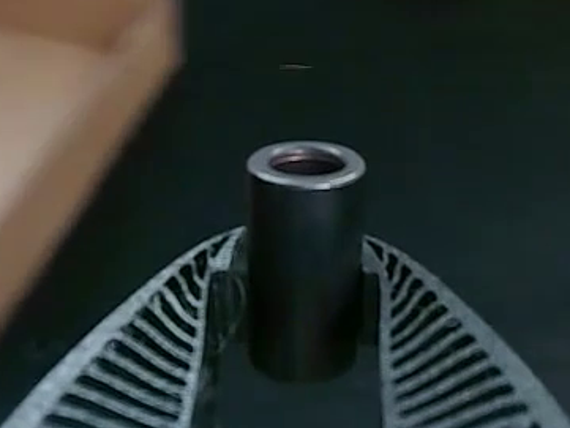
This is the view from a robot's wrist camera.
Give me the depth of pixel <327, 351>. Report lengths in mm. approx. 127 mm
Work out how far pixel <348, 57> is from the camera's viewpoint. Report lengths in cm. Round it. approx. 35 cm
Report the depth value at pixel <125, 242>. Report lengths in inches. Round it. approx. 11 in
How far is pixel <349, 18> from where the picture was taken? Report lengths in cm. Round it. approx. 38 cm
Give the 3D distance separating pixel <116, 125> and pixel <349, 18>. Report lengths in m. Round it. approx. 0.14 m
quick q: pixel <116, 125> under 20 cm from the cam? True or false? false
